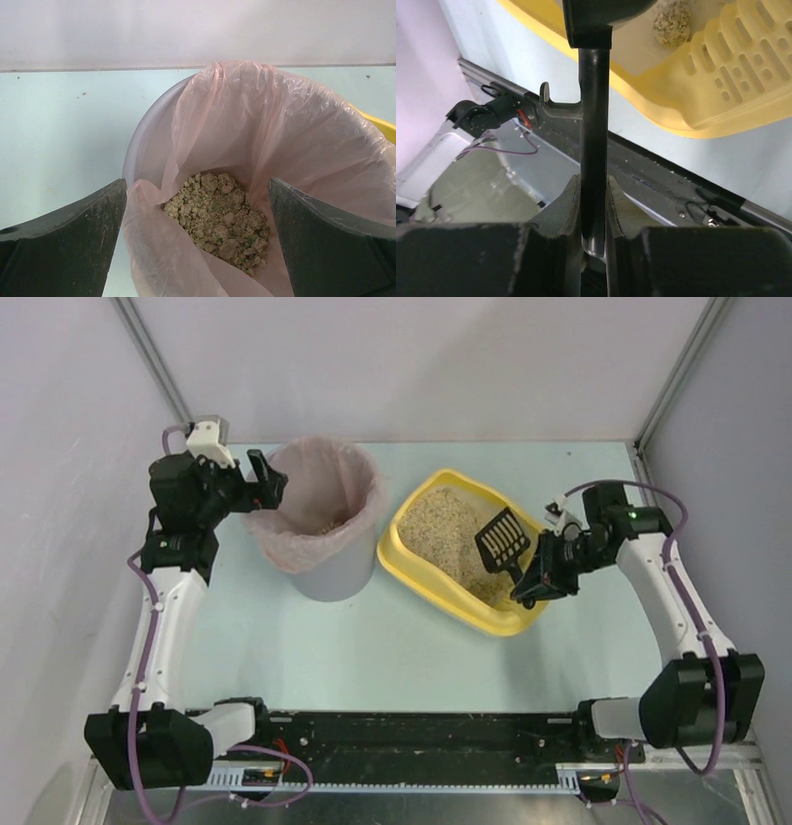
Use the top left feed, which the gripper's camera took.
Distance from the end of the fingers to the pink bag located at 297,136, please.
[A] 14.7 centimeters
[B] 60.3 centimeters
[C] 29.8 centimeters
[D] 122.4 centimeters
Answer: [A] 14.7 centimeters
